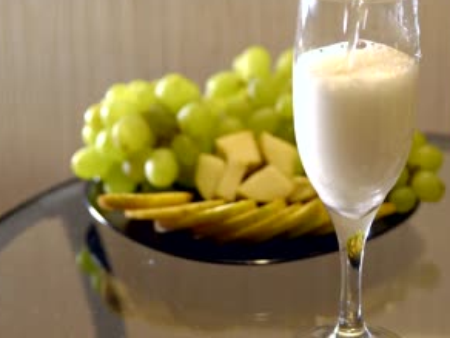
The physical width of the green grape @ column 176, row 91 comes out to two centimetres.
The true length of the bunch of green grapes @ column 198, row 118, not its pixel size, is twenty-one centimetres.
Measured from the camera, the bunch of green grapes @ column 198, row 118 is ninety-six centimetres away.
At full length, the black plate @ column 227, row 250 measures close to seventeen centimetres.
